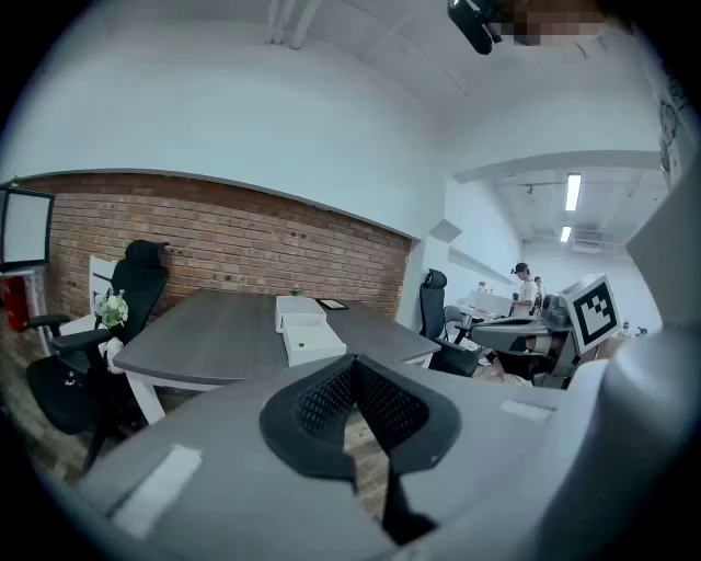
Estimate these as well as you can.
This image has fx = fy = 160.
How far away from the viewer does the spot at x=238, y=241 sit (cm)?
91.2 centimetres
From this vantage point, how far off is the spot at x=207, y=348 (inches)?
14.7 inches
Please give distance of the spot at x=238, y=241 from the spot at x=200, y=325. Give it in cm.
62.0 centimetres
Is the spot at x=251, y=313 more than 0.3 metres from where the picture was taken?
Yes
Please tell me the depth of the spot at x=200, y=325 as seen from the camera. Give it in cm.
47.2 centimetres
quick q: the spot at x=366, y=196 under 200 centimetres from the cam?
Yes
